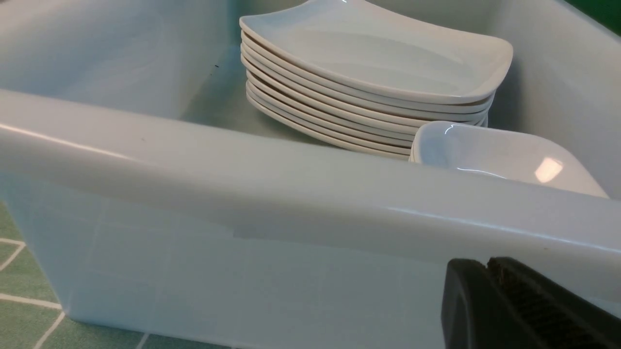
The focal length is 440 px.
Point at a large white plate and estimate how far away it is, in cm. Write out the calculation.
Position in the image: (404, 58)
Edges: (257, 15), (500, 83)
Apparent size = sqrt((500 - 257)^2 + (83 - 15)^2) = 252 px
Actual size: about 24.9 cm
Distance = focal length * actual size / apparent size = 440 * 24.9 / 252 = 43.5 cm
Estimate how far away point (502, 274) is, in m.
0.10
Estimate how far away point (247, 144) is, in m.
0.15
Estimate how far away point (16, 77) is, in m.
0.21
